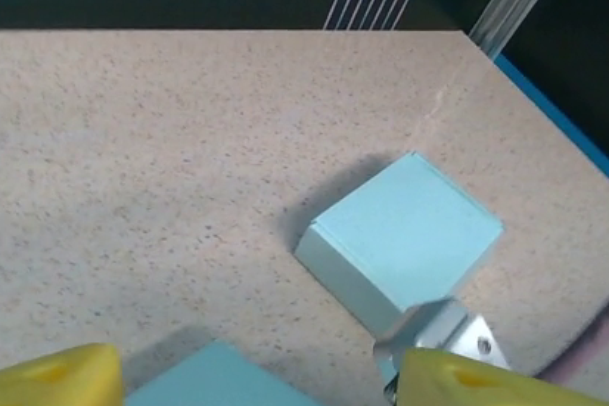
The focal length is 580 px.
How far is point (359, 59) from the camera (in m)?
0.68
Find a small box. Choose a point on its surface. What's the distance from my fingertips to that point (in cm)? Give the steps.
Where the fingertips would meet: at (259, 375), depth ≈ 9.3 cm
Small box: at (397, 245), depth ≈ 42.9 cm
Ahead = object depth − fingertip depth = 42.9 − 9.3 = 33.6 cm
Right of the fingertips ≈ 10.7 cm
Down from the fingertips ≈ 2.6 cm
Straight-line distance = √(ahead² + right² + down²) = √(33.6² + 10.7² + 2.6²) = 35.4 cm
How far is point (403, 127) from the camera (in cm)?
61.1
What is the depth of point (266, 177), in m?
0.50
